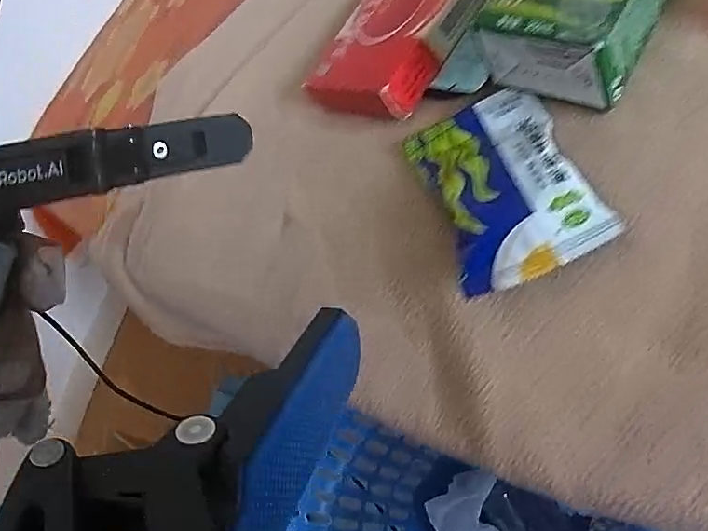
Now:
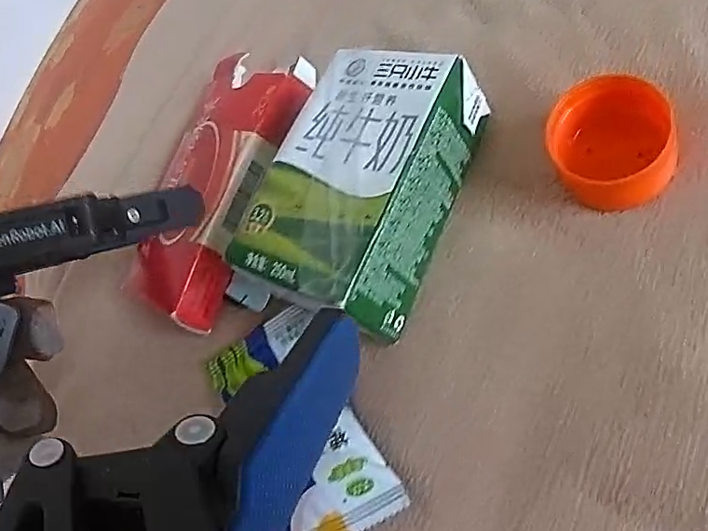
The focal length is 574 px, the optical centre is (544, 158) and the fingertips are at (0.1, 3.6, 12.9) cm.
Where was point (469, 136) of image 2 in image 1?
out of view
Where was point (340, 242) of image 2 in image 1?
[594, 9]
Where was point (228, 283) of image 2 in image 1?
[438, 74]
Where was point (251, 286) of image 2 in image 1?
[471, 69]
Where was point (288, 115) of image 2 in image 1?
out of view
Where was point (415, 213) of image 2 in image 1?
[643, 8]
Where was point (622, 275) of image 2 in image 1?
out of view
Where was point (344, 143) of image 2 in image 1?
out of view
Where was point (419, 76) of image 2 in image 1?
out of view
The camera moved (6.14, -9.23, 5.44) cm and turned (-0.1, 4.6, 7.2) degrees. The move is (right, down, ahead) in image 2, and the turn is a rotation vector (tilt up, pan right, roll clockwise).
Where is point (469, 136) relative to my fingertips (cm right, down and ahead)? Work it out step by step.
Match in image 1: out of view, so can't triangulate
Depth by eye ≈ 23.1 cm
Right of the camera = (x − centre x) × depth / focal length = (469 − 544) × 23.1 / 574 = -3.0 cm
Down from the camera = (y − centre y) × depth / focal length = (136 − 158) × 23.1 / 574 = -0.9 cm
Offset = (right, down, depth) − fingertips = (-3.0, -0.9, 23.1) − (0.1, 3.6, 12.9) = (-3.1, -4.5, 10.2) cm
Would the fingertips close on that exact spot? no
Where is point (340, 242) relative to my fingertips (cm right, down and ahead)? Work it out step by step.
Match in image 1: (594, 9)
Lens distortion: small
Corrected for the turn = (594, 9) rotated by (0.1, -4.6, -7.2) degrees = (529, 6)
Shift in y = 6 − 242 = -236 px
Pixels from centre = 6 − 158 = -152 px
Depth = (focal length × move down − pixels from centre × move ahead) / shift = (574 × (-9.23) − (-152) × 5.44) / (-236) = (-5298.02 − (-826.88)) / (-236) = -4471.14 / (-236) = 18.9 cm
Right of the camera ≈ -7.1 cm
Down from the camera ≈ 2.9 cm
Offset = (right, down, depth) − fingertips = (-7.1, 2.9, 18.9) − (0.1, 3.6, 12.9) = (-7.2, -0.7, 6.0) cm
Would the fingertips close on that exact spot? no
